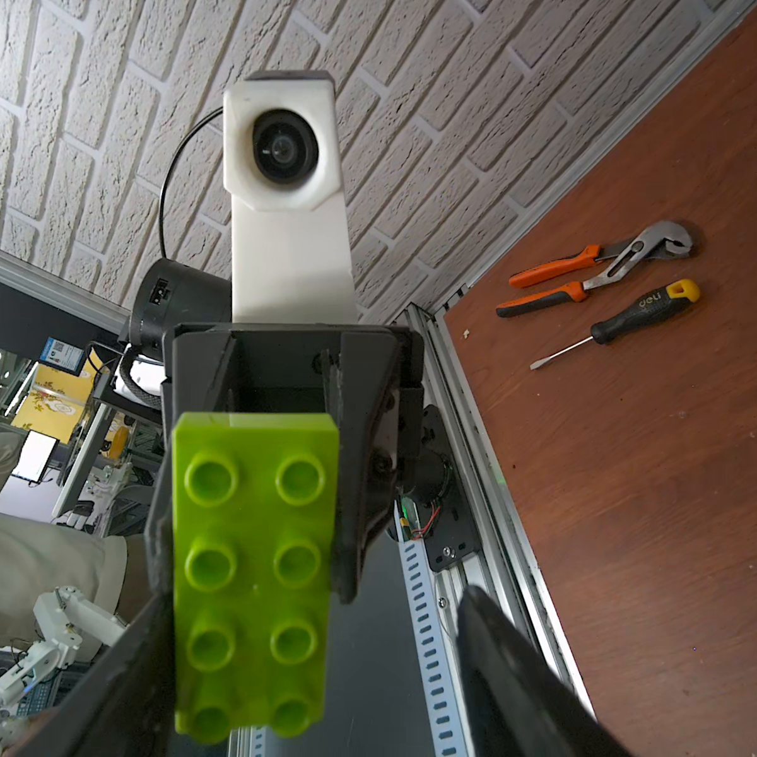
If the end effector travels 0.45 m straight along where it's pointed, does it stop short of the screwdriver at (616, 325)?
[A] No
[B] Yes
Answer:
[A] No
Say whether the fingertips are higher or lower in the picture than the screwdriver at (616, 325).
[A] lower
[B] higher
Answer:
[A] lower
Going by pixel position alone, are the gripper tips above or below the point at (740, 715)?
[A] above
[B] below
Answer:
[A] above
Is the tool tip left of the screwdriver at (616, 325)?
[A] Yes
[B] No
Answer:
[A] Yes
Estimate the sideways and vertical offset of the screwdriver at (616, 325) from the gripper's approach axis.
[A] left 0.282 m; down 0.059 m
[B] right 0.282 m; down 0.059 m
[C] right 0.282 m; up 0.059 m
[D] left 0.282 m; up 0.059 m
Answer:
[B] right 0.282 m; down 0.059 m
